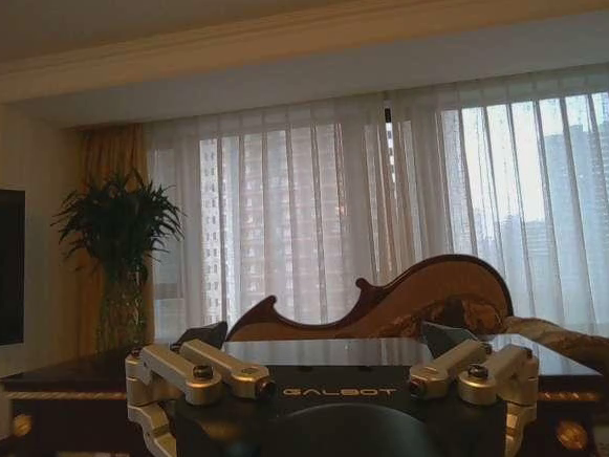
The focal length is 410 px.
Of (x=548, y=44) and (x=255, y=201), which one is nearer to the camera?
(x=548, y=44)

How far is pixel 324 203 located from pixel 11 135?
2196 mm

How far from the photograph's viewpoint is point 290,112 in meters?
3.25

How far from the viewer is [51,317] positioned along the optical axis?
2.98m

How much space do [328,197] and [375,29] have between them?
124.3cm

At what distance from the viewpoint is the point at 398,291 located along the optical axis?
2344mm

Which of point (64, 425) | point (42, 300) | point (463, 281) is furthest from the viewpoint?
point (42, 300)

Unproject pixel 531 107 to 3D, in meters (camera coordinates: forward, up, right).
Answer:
(2.937, 0.871, 1.635)

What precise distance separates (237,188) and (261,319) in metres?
1.20

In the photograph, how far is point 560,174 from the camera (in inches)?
111.88

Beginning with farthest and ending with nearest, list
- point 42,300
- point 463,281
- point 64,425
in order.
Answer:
point 42,300, point 463,281, point 64,425

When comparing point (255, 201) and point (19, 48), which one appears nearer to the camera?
point (19, 48)

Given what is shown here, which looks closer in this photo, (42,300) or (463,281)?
(463,281)

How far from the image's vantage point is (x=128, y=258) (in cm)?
255.4

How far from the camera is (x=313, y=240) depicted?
3.10m

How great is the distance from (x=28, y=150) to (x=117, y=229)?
103.5cm

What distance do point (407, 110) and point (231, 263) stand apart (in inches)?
70.38

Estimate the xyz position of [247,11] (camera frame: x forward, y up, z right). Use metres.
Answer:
(2.270, 1.201, -0.312)

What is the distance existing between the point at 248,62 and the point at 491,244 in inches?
79.70

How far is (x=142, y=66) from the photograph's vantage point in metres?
2.49

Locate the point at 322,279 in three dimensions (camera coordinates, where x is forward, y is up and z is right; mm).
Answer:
(3050, -379, 133)

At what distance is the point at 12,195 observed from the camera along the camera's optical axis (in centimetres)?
250.2

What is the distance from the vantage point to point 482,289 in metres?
2.21
